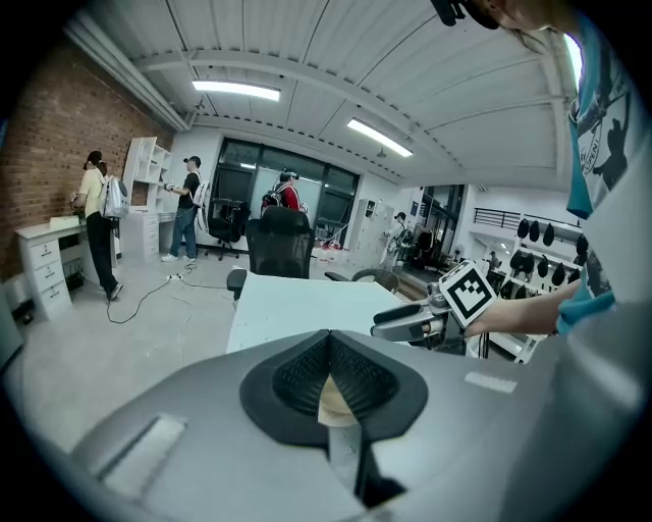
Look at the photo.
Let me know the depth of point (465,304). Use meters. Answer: 0.16
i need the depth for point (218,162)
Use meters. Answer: 2.66
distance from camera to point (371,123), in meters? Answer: 2.03
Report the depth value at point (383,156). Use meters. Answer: 2.42
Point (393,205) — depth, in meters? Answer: 4.16
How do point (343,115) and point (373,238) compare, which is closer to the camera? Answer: point (343,115)
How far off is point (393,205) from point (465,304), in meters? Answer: 4.62
